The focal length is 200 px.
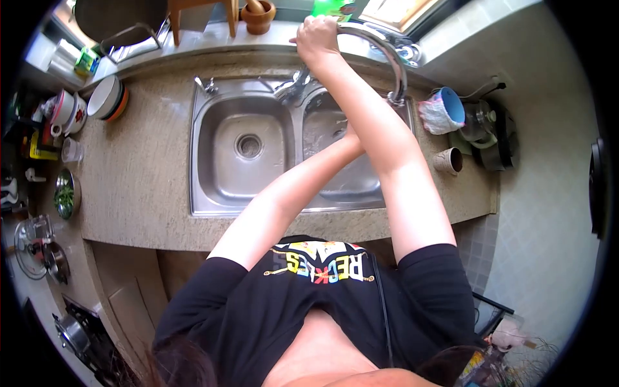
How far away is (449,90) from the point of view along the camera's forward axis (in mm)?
509

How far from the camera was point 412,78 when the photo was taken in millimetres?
577

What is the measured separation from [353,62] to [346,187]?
0.491 m

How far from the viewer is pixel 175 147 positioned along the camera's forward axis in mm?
494

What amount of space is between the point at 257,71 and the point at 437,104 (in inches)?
24.23

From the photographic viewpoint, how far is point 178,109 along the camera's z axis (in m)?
0.494

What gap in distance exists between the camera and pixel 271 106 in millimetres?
867

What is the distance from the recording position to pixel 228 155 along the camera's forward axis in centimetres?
69.3

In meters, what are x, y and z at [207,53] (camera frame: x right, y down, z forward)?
(-0.297, -0.421, 0.460)

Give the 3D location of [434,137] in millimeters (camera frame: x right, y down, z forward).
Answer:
(533, -208, 656)

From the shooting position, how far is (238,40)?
0.446m

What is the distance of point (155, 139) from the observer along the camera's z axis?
18.83 inches

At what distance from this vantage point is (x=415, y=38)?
48.8 centimetres

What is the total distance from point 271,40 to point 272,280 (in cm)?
61.8

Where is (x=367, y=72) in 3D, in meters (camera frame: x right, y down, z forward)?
(0.223, -0.402, 0.574)
